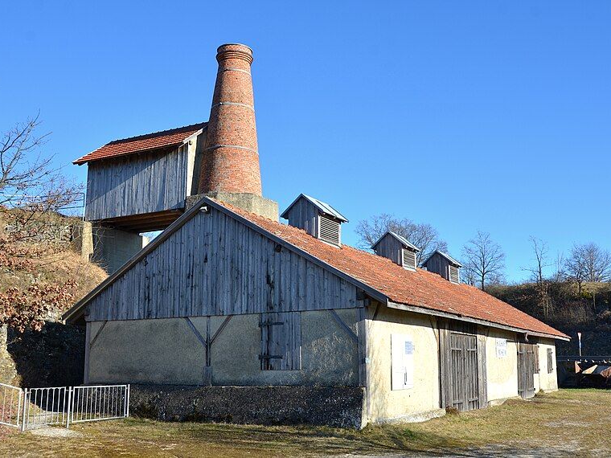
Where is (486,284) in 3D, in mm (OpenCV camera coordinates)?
(18225, 5618, 65054)

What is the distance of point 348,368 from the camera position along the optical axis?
14946mm

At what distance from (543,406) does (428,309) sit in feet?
31.6

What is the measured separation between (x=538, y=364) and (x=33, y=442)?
75.2ft

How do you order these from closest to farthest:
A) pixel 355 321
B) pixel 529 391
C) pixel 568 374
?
pixel 355 321, pixel 529 391, pixel 568 374

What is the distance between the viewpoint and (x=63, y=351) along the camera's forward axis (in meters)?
22.2

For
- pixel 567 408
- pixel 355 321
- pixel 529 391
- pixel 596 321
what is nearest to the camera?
pixel 355 321

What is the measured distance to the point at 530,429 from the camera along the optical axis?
1654 centimetres

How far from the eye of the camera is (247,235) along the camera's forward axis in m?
16.9

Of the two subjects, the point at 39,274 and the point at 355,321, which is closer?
the point at 355,321

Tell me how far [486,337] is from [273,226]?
8.87 meters

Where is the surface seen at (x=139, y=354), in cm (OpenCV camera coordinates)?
(-468, 354, 1830)

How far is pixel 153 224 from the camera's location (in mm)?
33184

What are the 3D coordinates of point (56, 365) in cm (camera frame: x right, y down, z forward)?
(-827, 455, 2161)

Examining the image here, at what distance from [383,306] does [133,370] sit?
753 centimetres

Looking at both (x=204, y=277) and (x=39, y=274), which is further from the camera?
(x=39, y=274)

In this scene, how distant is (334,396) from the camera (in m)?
14.9

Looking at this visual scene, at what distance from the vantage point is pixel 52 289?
53.8 ft

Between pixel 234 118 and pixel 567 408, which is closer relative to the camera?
pixel 567 408

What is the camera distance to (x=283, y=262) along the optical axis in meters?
16.3

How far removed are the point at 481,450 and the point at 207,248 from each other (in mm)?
8609

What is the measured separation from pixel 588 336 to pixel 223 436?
41010 millimetres

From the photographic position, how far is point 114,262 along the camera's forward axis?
32.7 meters
